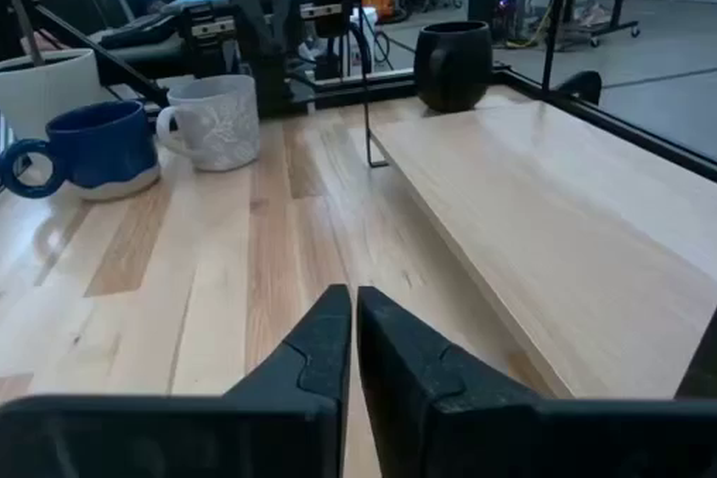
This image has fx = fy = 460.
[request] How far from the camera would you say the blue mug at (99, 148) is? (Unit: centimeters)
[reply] 50.5 cm
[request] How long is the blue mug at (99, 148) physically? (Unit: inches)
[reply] 6.6 in
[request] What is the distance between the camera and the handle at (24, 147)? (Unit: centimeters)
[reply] 50.7 cm
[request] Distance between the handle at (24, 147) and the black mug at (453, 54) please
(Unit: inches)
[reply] 20.4 in
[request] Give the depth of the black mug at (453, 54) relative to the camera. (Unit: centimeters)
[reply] 56.6 cm
